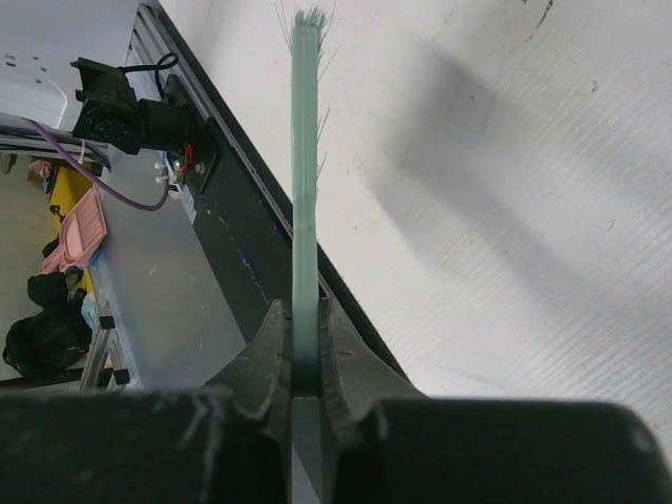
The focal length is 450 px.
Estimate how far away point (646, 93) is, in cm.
22.0
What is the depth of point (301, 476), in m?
0.430
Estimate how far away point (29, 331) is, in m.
2.407
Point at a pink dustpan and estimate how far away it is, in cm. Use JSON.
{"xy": [84, 230], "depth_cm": 94.2}
